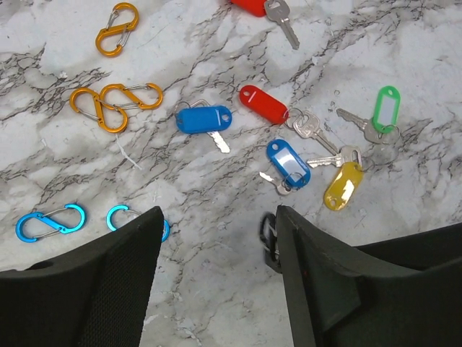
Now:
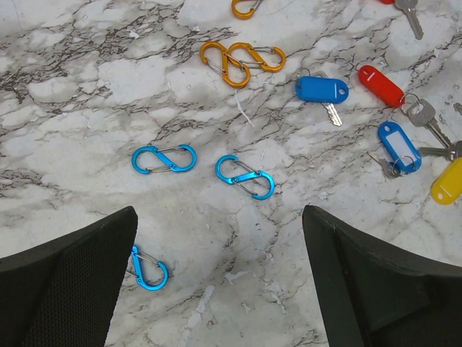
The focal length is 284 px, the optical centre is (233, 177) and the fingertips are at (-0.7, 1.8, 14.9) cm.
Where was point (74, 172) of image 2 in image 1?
out of view
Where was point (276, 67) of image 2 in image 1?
[154, 104]
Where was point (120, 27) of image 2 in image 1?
out of view
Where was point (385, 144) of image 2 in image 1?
[274, 162]
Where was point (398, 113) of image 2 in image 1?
[284, 129]
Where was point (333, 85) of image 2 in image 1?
[215, 113]
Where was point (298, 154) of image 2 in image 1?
[190, 189]
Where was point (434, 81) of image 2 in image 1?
[315, 89]
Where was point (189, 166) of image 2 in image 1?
[79, 225]
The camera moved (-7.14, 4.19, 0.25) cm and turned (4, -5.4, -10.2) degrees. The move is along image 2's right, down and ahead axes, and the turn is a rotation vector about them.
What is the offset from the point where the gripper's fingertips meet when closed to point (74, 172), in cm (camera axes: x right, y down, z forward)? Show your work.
In image 1: out of view, so can't triangulate
Depth ≈ 22.7 cm
Right of the camera = (x - centre x) × depth / focal length = (74 - 233) × 22.7 / 284 = -12.7 cm
Down from the camera = (y - centre y) × depth / focal length = (172 - 177) × 22.7 / 284 = -0.4 cm
From the fingertips = (right, down, depth) - fingertips = (-12.7, -0.4, 22.7) - (-0.7, 1.8, 14.9) = (-12.0, -2.2, 7.8) cm
If I closed now, would that point be between the fingertips? no
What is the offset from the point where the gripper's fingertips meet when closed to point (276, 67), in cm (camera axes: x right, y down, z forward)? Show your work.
In image 1: (154, 104)
Lens distortion: small
Without the rotation = (154, 104) rotated by (-4, 5.4, 10.2) degrees = (195, 116)
Disparity in x = 195 - 276 = -81 px
Pixels from centre = 195 - 233 = -38 px
Depth = (focal length × move right - pixels from centre × move ahead) / disparity = (284 × (-7.14) - (-38) × 0.25) / (-81) = (-2027.76 - (-9.5)) / (-81) = -2018.26 / (-81) = 24.9 cm
Right of the camera = (x - centre x) × depth / focal length = (276 - 233) × 24.9 / 284 = 3.8 cm
Down from the camera = (y - centre y) × depth / focal length = (67 - 177) × 24.9 / 284 = -9.6 cm
From the fingertips = (right, down, depth) - fingertips = (3.8, -9.6, 24.9) - (-0.7, 1.8, 14.9) = (4.5, -11.4, 10.0) cm
If I closed now, would that point be between the fingertips? no
